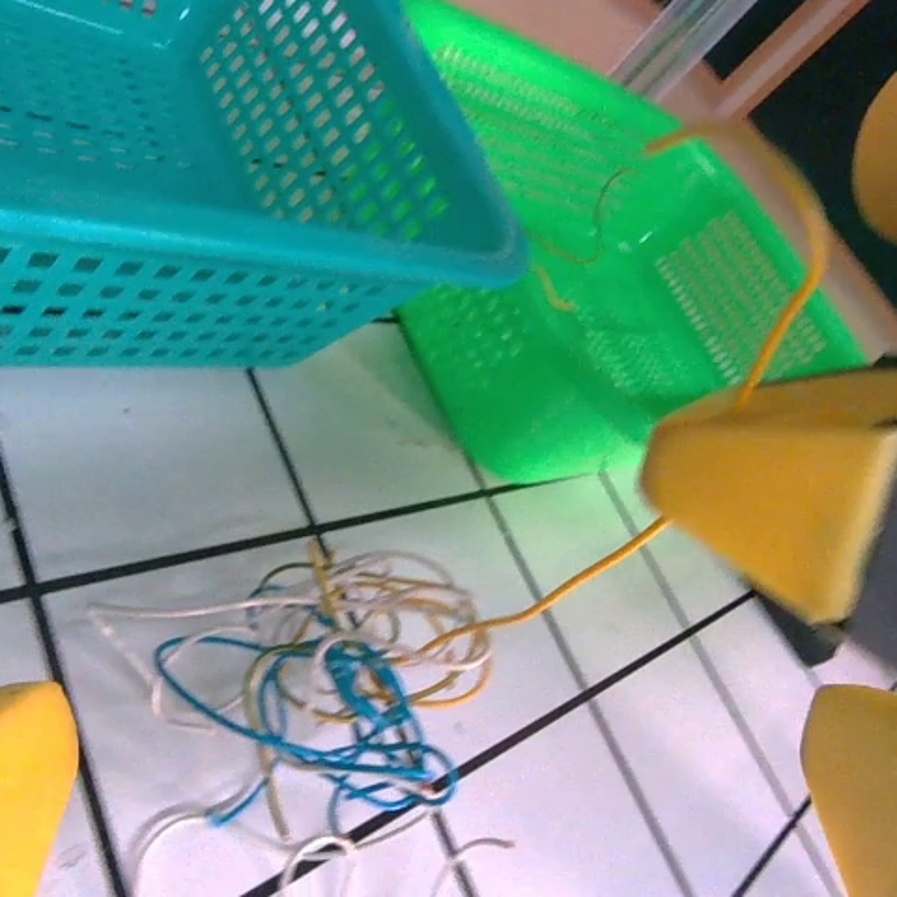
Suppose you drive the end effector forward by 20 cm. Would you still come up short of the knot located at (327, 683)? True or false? false
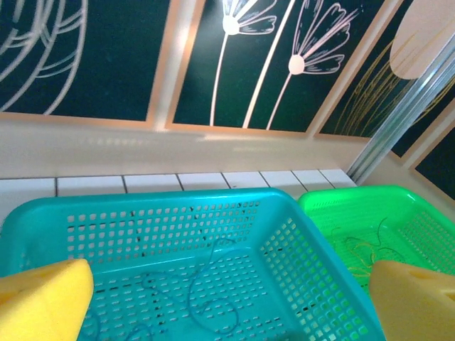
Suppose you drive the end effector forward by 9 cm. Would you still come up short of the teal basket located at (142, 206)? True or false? true
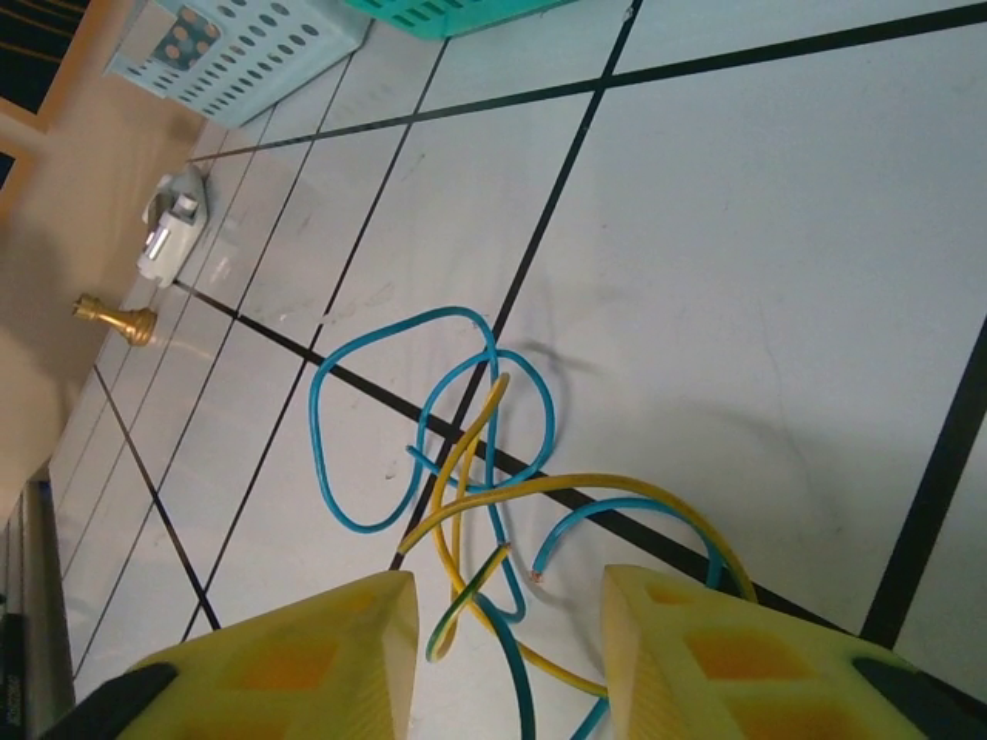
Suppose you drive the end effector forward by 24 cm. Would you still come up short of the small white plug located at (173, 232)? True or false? true
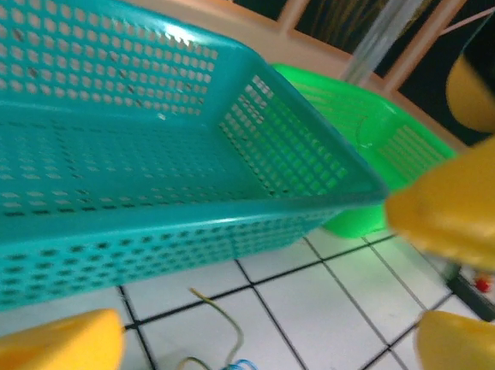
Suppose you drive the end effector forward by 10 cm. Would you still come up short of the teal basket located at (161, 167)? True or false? true
